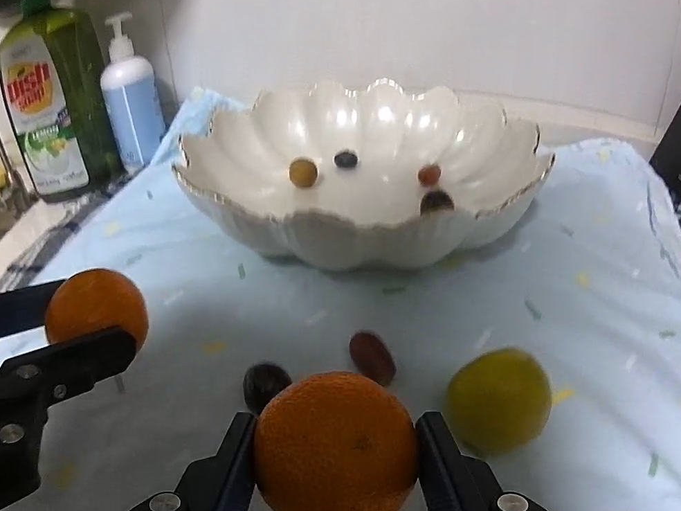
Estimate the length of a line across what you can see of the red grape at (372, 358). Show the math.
Real size ≈ 3.3 cm
Edges: (354, 333), (390, 384)
Size in the image = √((390 − 354)² + (384 − 333)²) = 62 px
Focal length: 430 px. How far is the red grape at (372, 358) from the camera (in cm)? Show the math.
Distance from the camera = focal length × real size ÷ size in the image = 430 × 3.3 ÷ 62 = 22.9 cm
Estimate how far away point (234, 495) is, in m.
0.089
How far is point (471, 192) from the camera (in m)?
0.325
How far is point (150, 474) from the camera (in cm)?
18.0
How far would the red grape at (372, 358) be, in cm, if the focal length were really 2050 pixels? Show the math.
Distance from the camera = focal length × real size ÷ size in the image = 2050 × 3.3 ÷ 62 = 109.1 cm
